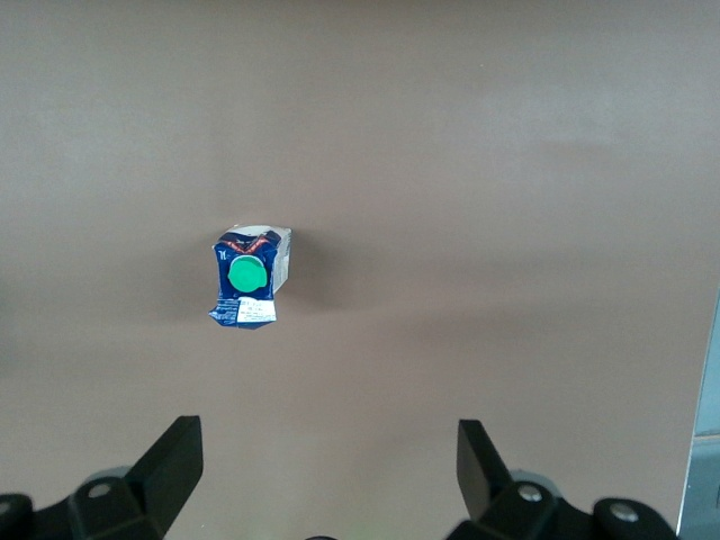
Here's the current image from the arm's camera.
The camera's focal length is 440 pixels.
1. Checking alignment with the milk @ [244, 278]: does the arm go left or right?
The milk @ [244, 278]? left.
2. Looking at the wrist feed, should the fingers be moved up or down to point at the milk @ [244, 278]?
Shift up, then it points at the milk @ [244, 278].
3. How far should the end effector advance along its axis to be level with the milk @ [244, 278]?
Approx. 24.1cm.
